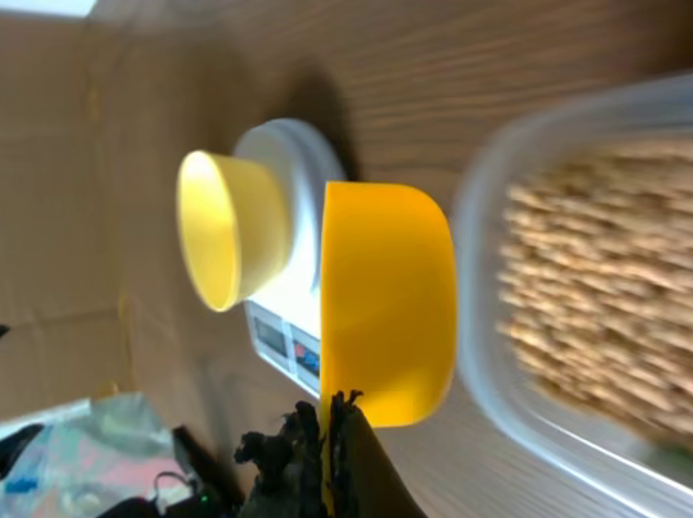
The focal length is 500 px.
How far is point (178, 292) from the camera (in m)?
0.74
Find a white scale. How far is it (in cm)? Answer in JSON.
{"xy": [282, 144], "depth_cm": 34.4}
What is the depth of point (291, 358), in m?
0.43
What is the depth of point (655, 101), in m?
0.13
